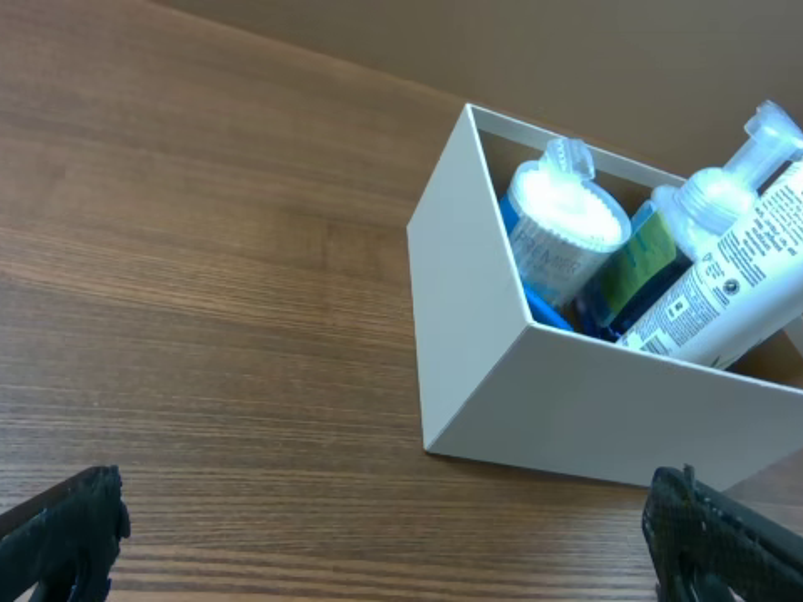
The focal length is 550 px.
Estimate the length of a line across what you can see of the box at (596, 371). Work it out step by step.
Actual size ≈ 24.5 cm
Endpoints: (408, 231), (741, 479)
Size in the image = √((741 - 408)² + (479 - 231)²) = 415 px
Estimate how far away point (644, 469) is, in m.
0.29
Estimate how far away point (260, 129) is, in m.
0.43
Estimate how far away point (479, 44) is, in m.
0.57
